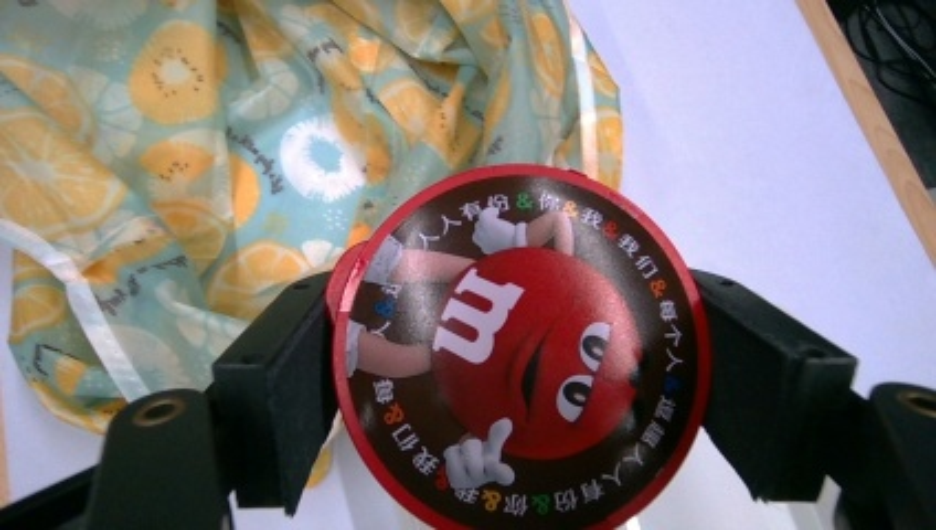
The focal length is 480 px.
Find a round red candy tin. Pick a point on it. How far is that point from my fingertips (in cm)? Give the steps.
Where the fingertips would meet: pixel (505, 292), depth: about 11.2 cm
Round red candy tin: pixel (522, 336), depth: about 7.0 cm
Forward = object depth - fingertip depth = 7.0 - 11.2 = -4.2 cm
Right of the fingertips: about -0.1 cm
Down from the fingertips: about 0.4 cm
Total distance = sqrt(forward^2 + right^2 + down^2) = sqrt((-4.2)^2 + (-0.1)^2 + 0.4^2) = 4.2 cm
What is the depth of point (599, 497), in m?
0.069
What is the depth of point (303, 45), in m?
0.231
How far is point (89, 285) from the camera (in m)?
0.159
